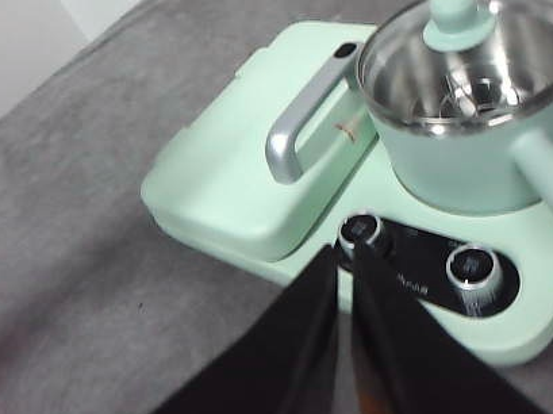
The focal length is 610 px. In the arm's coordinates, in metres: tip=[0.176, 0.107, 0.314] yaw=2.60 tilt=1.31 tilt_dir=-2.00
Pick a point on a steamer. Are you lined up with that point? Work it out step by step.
Steamer: pixel (480, 121)
Where the gripper would land if lowered straight down: below the picture
Offset right in the picture ≈ 0.032 m
Offset up in the picture ≈ 0.213 m
Picture right, in the arm's axes = (cos(yaw), sin(yaw)) = (cos(2.60), sin(2.60)) = (-0.857, 0.516)
Picture up, in the arm's axes = (-sin(yaw), cos(yaw)) = (-0.516, -0.857)
Move = offset right × picture right + offset up × picture up = 0.032 × (-0.857, 0.516) + 0.213 × (-0.516, -0.857) = (-0.137, -0.166) m
New position = tip + move = (0.176, 0.107) + (-0.137, -0.166) = (0.039, -0.059) m
Distance to move = √((-0.137)² + (-0.166)²) = 0.215 m
Lined up (within 0.02 m)? 0.215 ≥ 0.02, so no
